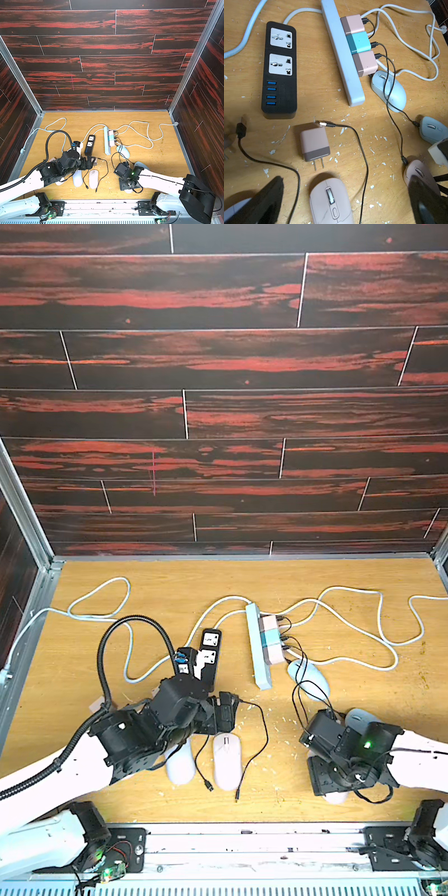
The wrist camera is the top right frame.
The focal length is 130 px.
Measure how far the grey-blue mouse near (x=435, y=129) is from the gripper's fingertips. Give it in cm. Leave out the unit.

33.0

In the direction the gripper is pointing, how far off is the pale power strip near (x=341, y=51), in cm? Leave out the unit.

21.5

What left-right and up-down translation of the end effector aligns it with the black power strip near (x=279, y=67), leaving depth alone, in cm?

left by 10.1; up by 4.2

